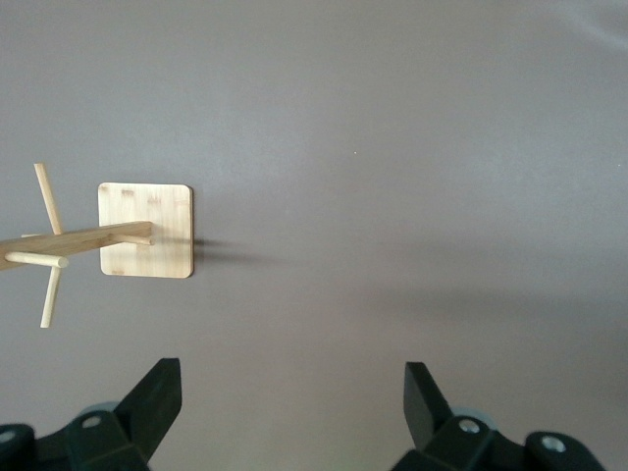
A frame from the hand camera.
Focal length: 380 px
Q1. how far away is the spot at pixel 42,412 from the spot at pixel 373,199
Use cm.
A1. 72.7 cm.

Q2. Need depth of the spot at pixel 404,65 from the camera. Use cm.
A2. 61.2 cm.

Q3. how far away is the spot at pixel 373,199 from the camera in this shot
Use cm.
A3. 63.9 cm.

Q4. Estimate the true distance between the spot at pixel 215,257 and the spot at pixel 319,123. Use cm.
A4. 28.9 cm.

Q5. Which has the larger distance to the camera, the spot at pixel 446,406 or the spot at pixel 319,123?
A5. The spot at pixel 319,123.

